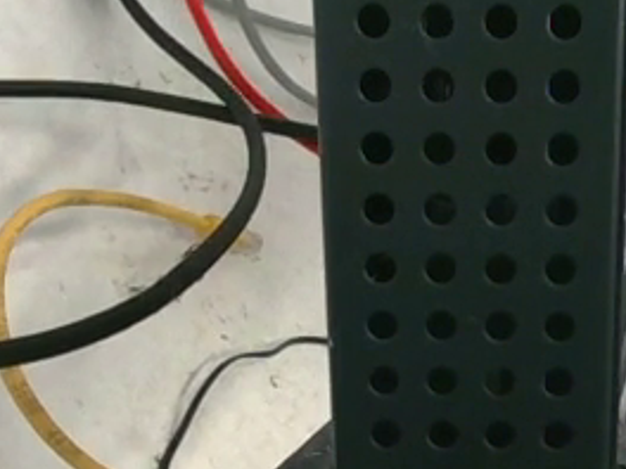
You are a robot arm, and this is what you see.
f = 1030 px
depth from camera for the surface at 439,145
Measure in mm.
About 85 millimetres
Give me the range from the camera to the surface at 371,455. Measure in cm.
About 9.3 centimetres
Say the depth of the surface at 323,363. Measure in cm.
About 51.0 centimetres
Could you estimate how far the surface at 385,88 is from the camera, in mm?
About 84 millimetres
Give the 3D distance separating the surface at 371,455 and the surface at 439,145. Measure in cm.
About 2.9 centimetres
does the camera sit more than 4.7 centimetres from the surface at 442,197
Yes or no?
Yes
